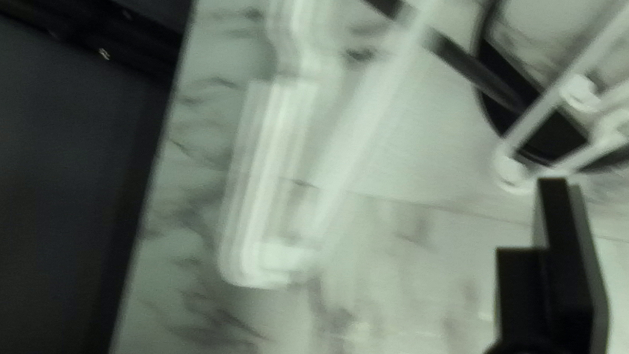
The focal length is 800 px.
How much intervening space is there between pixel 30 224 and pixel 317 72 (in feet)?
0.982

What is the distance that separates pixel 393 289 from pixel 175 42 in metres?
0.400

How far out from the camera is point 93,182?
0.795m

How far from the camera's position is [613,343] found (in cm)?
44.4

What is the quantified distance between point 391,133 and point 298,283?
0.411 feet

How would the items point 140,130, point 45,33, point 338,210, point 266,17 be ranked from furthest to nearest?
point 140,130, point 45,33, point 266,17, point 338,210

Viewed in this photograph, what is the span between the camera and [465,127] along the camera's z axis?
530 mm

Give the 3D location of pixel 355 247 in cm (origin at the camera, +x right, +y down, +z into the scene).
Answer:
(2.8, 4.8, 56.5)

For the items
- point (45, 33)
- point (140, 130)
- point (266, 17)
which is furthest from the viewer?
point (140, 130)

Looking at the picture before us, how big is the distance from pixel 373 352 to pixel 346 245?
7.7 centimetres

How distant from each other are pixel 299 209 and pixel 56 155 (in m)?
0.270

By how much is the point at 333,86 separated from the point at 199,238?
0.521 feet

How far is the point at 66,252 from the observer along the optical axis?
0.778m

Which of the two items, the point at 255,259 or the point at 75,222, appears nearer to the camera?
the point at 255,259

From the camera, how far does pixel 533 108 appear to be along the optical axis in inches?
19.57

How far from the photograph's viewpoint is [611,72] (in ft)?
1.560

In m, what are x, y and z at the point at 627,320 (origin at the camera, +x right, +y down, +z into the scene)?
(0.177, 0.082, 0.442)

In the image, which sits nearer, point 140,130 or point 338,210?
point 338,210

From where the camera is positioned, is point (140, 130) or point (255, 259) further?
point (140, 130)

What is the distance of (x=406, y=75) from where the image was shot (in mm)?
567

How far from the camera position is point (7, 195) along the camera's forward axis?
736 millimetres

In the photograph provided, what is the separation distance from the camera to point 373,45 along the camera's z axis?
0.588 meters

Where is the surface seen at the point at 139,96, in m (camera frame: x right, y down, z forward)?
(-0.161, -0.075, 0.826)
